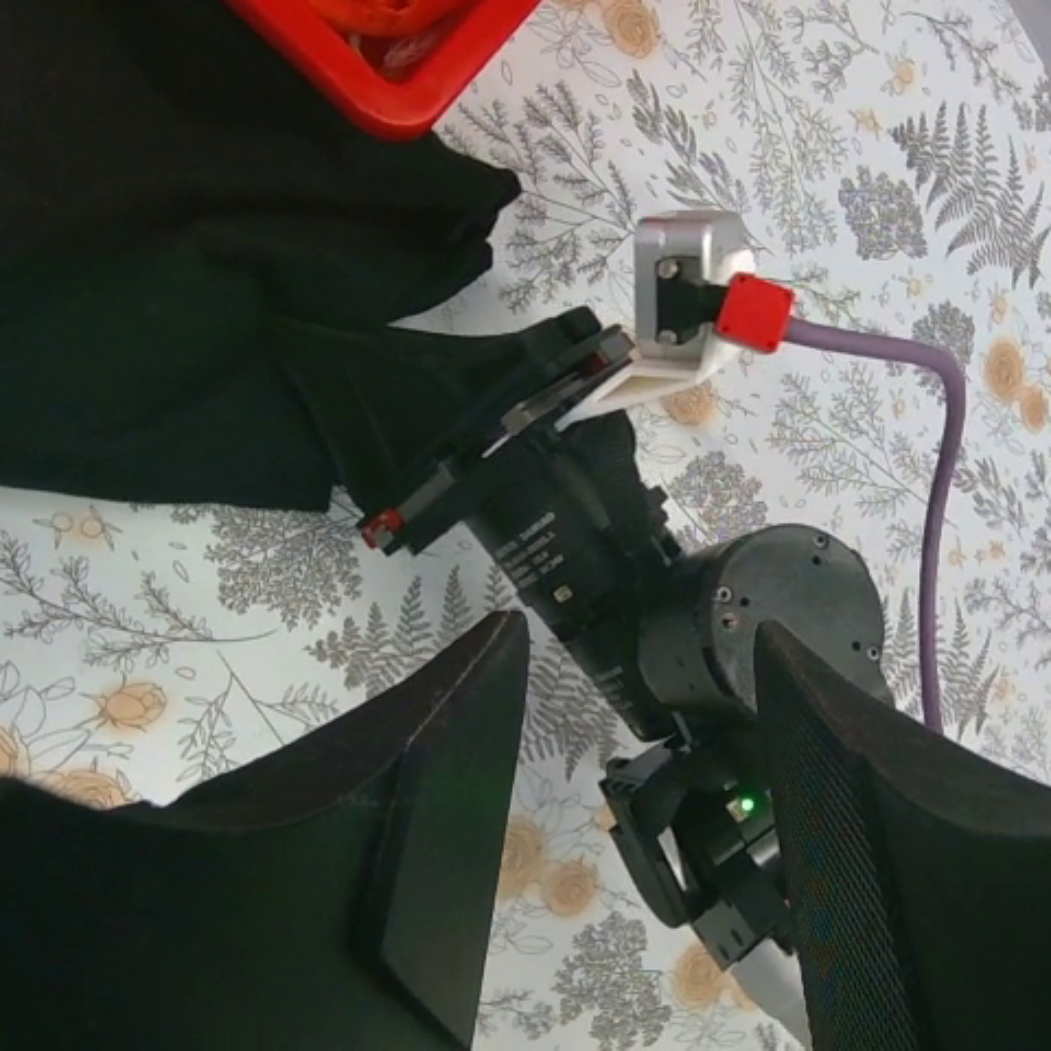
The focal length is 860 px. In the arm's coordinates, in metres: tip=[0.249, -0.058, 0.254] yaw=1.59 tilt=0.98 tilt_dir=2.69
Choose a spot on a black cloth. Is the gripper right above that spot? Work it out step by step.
Black cloth: pixel (169, 195)
Spot straight below the gripper: (315, 556)
Gap right in the image ≈ -0.054 m
Gap up in the image ≈ 0.123 m
Image right, in the arm's axes = (cos(yaw), sin(yaw)) = (cos(1.59), sin(1.59)) = (-0.019, 1.000)
Image up, in the arm's axes = (-sin(yaw), cos(yaw)) = (-1.000, -0.019)
Move = gap right × image right + gap up × image up = -0.054 × (-0.019, 1.000) + 0.123 × (-1.000, -0.019) = (-0.122, -0.056) m
New position = tip + move = (0.249, -0.058) + (-0.122, -0.056) = (0.127, -0.114) m
Length of the move = √((-0.122)² + (-0.056)²) = 0.134 m
Lined up (within 0.02 m)? 0.134 ≥ 0.02, so no
